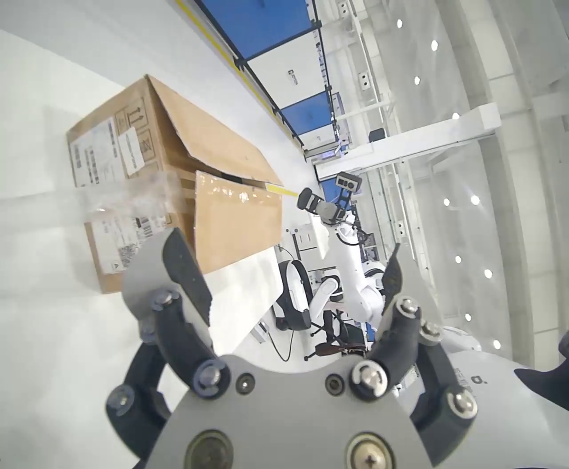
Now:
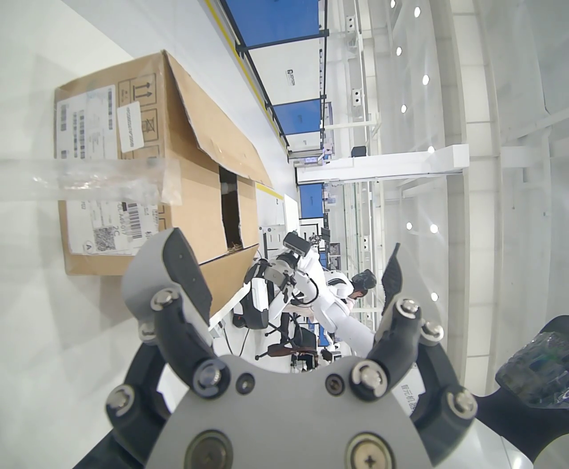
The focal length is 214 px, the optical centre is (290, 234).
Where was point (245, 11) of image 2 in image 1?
[237, 25]
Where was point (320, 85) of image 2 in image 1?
[324, 78]
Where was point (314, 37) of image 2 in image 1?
[308, 31]
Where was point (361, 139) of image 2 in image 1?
[377, 122]
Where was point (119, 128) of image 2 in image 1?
[123, 154]
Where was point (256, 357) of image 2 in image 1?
[305, 358]
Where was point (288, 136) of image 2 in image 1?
[301, 135]
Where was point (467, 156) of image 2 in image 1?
[497, 115]
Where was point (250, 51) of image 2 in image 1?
[249, 62]
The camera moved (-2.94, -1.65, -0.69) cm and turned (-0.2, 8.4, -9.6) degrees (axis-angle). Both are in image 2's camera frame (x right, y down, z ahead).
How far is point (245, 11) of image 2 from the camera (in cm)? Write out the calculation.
In image 1: (237, 25)
Lens distortion: too large to triangulate
Estimated depth ~ 205.8 cm
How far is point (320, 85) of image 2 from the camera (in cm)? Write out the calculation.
In image 1: (324, 78)
Lens distortion: small
Corrected for the turn = (324, 78) rotated by (0.2, -8.4, 9.6) degrees = (318, 85)
Shift in x = 318 - 320 = -2 px, too small to triangulate
Estimated depth ~ 334.8 cm
